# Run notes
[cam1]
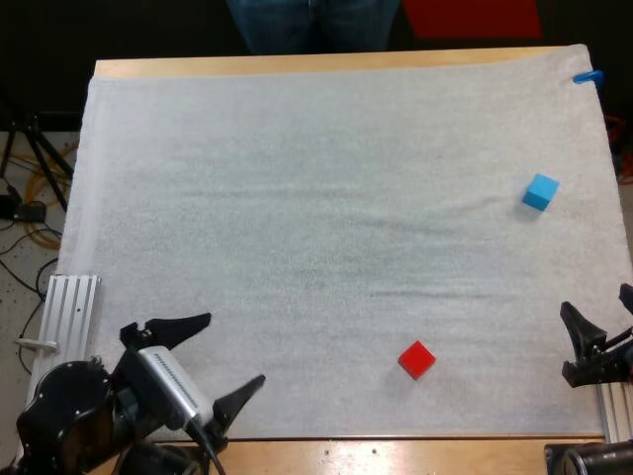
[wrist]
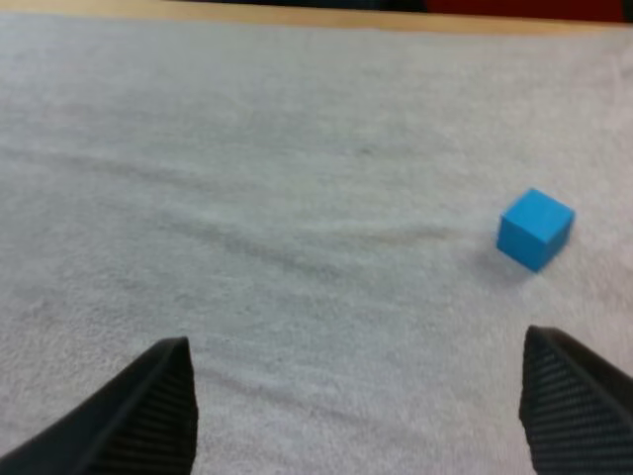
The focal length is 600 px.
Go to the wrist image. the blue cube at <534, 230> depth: 0.44 meters.
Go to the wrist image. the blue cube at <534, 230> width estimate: 0.05 meters.
